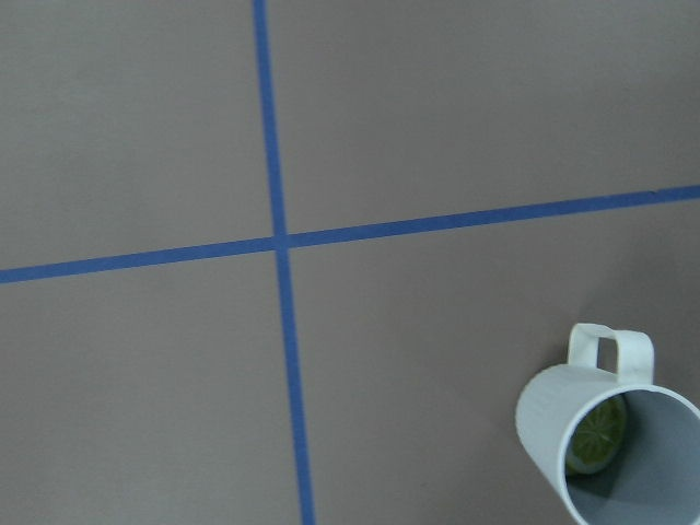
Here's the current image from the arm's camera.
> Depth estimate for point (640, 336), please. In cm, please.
27.8 cm
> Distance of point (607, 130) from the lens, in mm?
360 mm
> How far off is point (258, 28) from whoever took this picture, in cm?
37.5 cm
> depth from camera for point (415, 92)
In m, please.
0.368 m
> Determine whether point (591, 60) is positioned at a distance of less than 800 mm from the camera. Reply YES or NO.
YES
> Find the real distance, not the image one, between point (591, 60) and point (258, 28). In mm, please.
242 mm
